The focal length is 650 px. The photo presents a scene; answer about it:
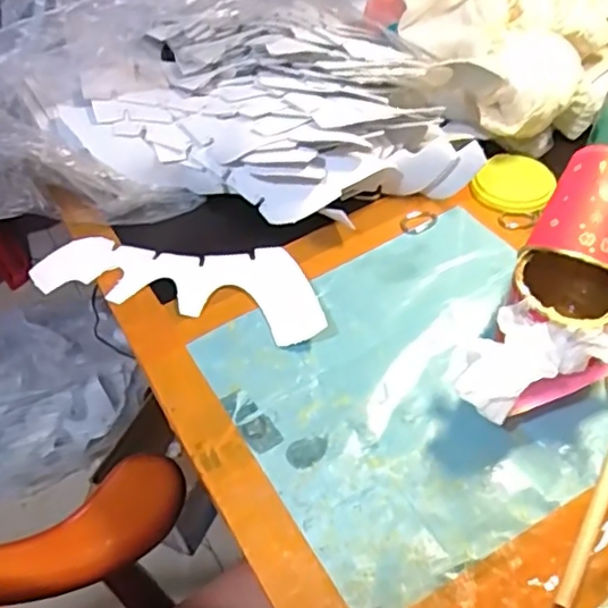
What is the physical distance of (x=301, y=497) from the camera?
1.237 ft

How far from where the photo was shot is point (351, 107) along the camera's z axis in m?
0.48

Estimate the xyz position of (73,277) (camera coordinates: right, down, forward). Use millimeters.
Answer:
(-177, -20, 497)

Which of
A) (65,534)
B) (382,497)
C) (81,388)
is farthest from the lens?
(81,388)

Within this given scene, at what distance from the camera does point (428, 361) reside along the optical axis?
0.43m

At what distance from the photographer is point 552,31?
48.9 cm

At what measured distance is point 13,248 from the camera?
1.47 meters

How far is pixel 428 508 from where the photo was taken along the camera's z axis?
0.37 m

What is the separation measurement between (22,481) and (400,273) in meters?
0.95

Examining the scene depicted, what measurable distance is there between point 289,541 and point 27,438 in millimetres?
939

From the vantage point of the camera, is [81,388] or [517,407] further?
[81,388]

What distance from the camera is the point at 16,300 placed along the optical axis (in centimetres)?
151.0

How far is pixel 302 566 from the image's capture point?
356mm

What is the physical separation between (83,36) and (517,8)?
12.78 inches

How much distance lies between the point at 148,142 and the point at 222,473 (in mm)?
277

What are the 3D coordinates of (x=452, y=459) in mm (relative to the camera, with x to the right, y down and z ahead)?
(88, 93, 386)

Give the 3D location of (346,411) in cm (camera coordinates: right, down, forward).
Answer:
(2.7, 6.8, 41.1)

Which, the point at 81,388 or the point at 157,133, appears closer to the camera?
the point at 157,133

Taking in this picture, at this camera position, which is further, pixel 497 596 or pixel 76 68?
pixel 76 68

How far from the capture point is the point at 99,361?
1227mm

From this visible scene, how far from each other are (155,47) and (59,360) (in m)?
0.78

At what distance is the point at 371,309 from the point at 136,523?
23.2cm

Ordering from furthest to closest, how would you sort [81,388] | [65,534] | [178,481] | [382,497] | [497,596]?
[81,388], [178,481], [65,534], [382,497], [497,596]
